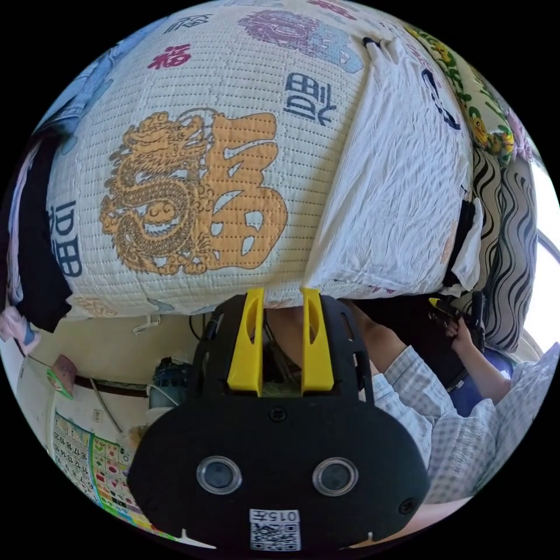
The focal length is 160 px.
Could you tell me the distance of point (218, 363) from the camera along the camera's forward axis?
2.66 inches

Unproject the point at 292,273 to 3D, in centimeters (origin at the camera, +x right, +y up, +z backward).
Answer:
(1.1, 1.4, -18.6)

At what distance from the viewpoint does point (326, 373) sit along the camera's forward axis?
2.52 inches

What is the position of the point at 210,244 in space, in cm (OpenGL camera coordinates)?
(-6.5, 3.7, -13.6)

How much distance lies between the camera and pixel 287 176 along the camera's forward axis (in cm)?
13.5

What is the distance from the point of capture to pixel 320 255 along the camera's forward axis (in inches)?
7.13

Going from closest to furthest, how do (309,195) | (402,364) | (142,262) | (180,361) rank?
(142,262) < (309,195) < (402,364) < (180,361)

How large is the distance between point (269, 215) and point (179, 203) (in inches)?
3.27

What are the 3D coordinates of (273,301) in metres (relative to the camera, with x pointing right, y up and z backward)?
(-0.012, -0.020, -0.208)

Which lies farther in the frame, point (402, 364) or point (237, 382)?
point (402, 364)

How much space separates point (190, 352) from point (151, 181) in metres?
0.860

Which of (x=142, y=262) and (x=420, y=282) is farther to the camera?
(x=420, y=282)

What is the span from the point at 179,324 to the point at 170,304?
636 millimetres

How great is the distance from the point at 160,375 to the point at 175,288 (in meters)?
0.806

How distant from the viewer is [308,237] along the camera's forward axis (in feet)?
0.564

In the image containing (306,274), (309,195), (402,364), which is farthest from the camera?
(402,364)

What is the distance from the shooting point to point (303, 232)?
0.167 meters

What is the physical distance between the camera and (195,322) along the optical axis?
2.295 ft

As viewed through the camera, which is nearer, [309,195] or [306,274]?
[309,195]

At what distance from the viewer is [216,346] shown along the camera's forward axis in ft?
0.247

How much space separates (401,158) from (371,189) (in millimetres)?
84

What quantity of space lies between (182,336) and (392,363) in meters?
0.840

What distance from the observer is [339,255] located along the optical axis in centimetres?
19.4
